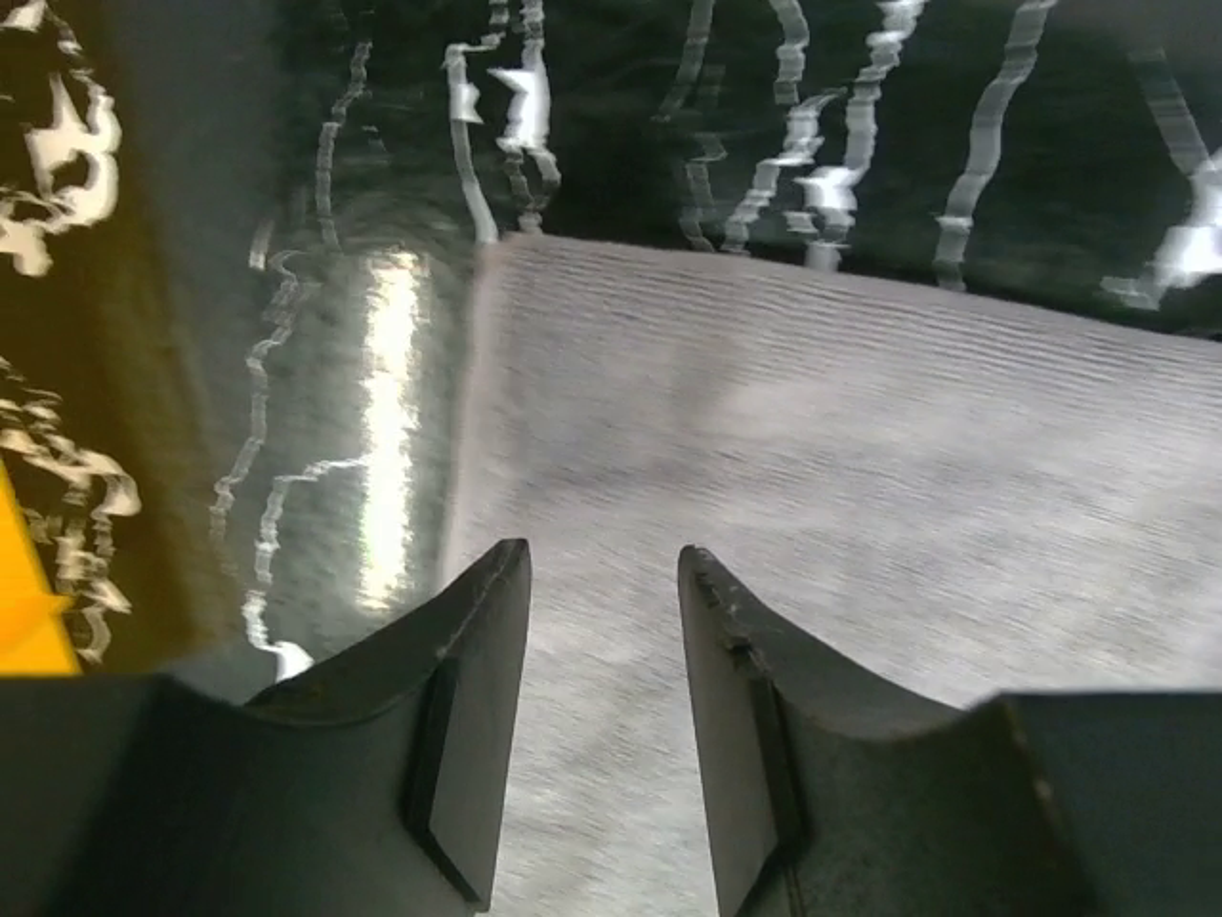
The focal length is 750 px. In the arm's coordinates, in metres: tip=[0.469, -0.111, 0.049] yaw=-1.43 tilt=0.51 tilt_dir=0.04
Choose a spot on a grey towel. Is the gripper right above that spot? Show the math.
Grey towel: at (969, 486)
Spot straight below the gripper: (597, 494)
Offset right in the picture ≈ 0.092 m
Offset up in the picture ≈ 0.002 m
Picture right, in the arm's axes = (cos(yaw), sin(yaw)) = (cos(-1.43), sin(-1.43)) = (0.140, -0.990)
Picture up, in the arm's axes = (-sin(yaw), cos(yaw)) = (0.990, 0.140)
Move = offset right × picture right + offset up × picture up = 0.092 × (0.140, -0.990) + 0.002 × (0.990, 0.140) = (0.015, -0.091) m
Goal = tip + move = (0.469, -0.111) + (0.015, -0.091) = (0.484, -0.202) m
Length of the move = √(0.015² + (-0.091)²) = 0.092 m
Lined up (within 0.02 m)? 0.092 ≥ 0.02, so no
